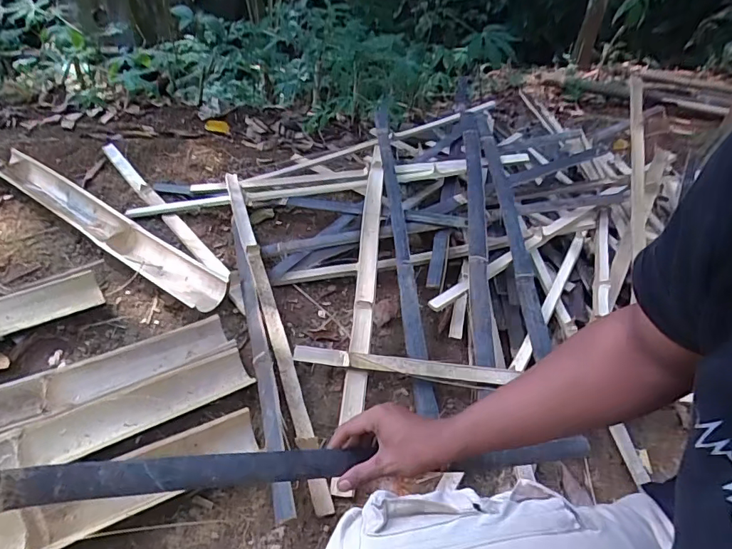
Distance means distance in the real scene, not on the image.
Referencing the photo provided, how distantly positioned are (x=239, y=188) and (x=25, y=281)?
527mm

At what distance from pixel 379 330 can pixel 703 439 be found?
751 mm

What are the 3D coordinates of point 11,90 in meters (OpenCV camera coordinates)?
(-1.323, -0.684, 1.730)

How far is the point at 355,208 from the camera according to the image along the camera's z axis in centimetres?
116.6

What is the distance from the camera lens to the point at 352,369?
0.867 metres

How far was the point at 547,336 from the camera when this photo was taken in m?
0.955

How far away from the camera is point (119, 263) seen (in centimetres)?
105.4

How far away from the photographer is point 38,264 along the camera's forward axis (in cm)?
104.6

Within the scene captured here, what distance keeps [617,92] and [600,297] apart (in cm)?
194.9

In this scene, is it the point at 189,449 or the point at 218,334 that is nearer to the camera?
the point at 189,449

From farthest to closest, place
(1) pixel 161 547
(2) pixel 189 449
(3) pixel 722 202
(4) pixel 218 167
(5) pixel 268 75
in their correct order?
(5) pixel 268 75 > (4) pixel 218 167 > (2) pixel 189 449 > (1) pixel 161 547 > (3) pixel 722 202

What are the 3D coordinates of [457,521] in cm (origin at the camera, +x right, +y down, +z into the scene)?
(6.9, 18.6, 35.6)

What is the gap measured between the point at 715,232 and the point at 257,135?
1.661m

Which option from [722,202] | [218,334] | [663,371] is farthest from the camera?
[218,334]

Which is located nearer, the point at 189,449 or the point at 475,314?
the point at 189,449

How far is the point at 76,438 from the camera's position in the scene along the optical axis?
737 millimetres

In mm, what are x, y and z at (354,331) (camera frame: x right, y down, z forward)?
(-25, 115, 954)

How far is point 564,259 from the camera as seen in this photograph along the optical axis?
3.621ft

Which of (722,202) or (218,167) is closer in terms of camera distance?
(722,202)

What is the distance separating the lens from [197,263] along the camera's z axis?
3.438 ft

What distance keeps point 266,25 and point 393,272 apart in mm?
1561

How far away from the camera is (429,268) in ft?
3.585

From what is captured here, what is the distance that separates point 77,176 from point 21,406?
0.801 meters
